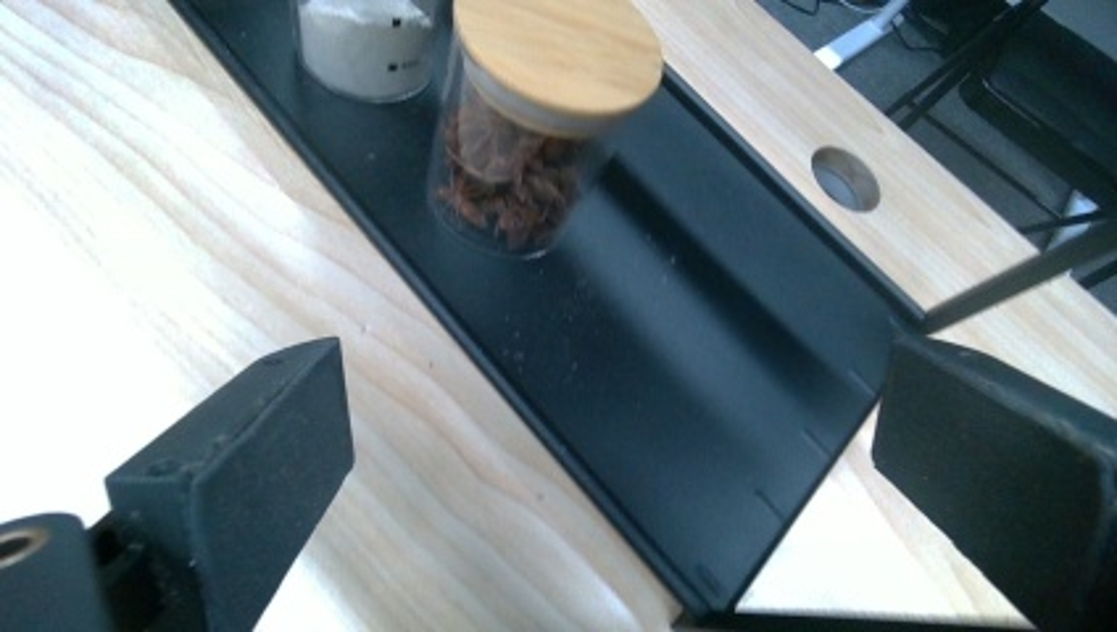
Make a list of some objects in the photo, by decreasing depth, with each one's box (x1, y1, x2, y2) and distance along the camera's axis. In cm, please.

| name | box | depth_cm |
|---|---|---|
| black chair | [885, 0, 1117, 232] | 95.9 |
| black metal tray | [171, 0, 917, 614] | 24.5 |
| glass jar with white powder | [292, 0, 437, 103] | 22.5 |
| glass jar with wooden lid | [429, 0, 661, 258] | 16.0 |

